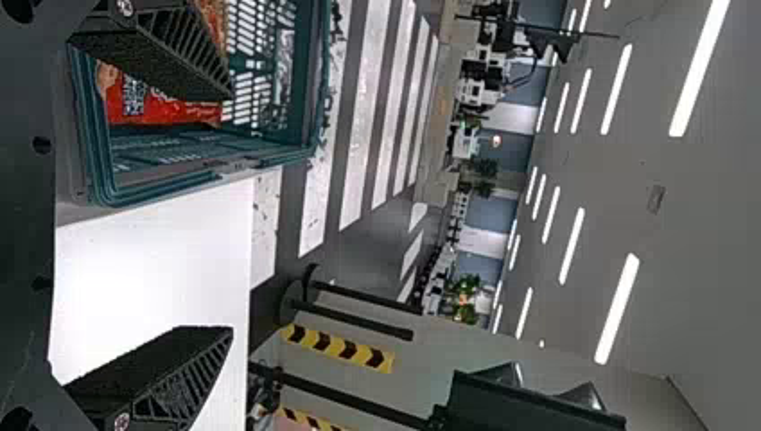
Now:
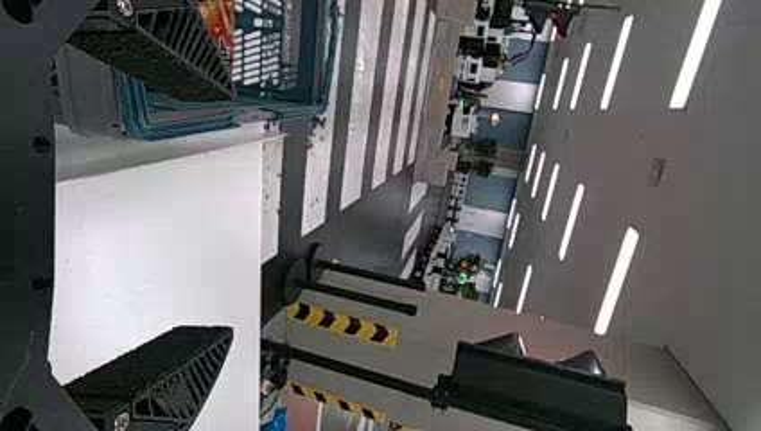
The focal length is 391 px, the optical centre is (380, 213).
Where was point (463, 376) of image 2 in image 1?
[459, 407]
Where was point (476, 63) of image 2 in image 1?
[478, 86]
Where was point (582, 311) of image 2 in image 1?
[582, 338]
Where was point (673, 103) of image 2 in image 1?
[673, 131]
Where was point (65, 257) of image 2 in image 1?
hidden
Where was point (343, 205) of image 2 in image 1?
[342, 226]
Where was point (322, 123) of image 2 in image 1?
[322, 144]
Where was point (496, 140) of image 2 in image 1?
[497, 162]
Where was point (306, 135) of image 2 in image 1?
[306, 157]
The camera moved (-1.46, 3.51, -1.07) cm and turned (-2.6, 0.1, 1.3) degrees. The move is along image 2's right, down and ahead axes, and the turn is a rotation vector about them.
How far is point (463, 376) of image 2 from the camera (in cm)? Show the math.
In image 1: (459, 407)
Lens distortion: small
Without the rotation = (459, 407) rotated by (2.6, -0.1, -1.3) degrees = (461, 384)
Parallax in y = 384 - 376 = 8 px, too small to triangulate
Depth ~ 173.7 cm
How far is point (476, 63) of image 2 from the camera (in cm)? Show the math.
In image 1: (478, 86)
Lens distortion: small
Without the rotation = (478, 86) rotated by (2.6, -0.1, -1.3) degrees = (476, 64)
Parallax in y = 64 - 63 = 1 px, too small to triangulate
Depth ~ 859.3 cm
